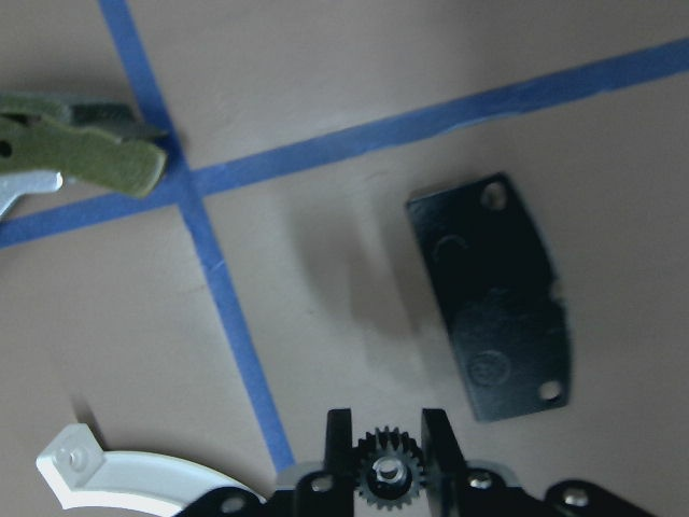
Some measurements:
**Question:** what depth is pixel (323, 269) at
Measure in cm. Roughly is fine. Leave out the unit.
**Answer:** 19

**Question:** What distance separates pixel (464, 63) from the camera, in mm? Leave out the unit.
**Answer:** 160

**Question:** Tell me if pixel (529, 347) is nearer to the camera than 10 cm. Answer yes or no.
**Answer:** No

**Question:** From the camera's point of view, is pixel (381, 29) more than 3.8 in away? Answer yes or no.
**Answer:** Yes

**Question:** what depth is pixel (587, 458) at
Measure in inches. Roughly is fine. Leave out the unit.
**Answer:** 8

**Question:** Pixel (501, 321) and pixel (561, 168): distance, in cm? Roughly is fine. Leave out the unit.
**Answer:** 6

